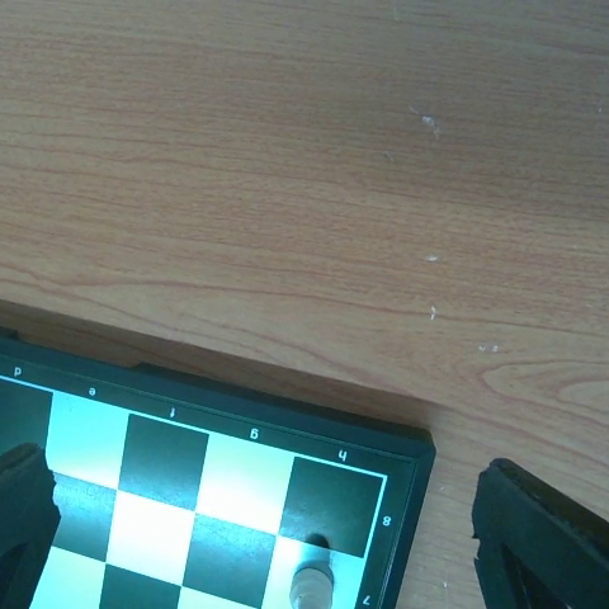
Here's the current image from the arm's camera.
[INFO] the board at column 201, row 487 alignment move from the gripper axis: left by 2.5 cm / down by 6.9 cm
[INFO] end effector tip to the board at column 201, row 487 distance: 9.8 cm
